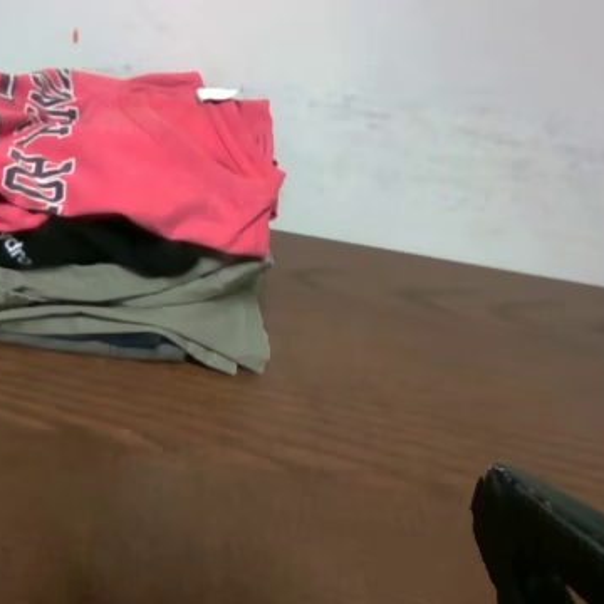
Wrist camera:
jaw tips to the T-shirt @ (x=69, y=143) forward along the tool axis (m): 0.303
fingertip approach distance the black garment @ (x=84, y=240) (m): 0.275
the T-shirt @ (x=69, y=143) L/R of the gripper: left
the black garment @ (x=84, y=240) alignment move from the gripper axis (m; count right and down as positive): (-0.091, 0.051)
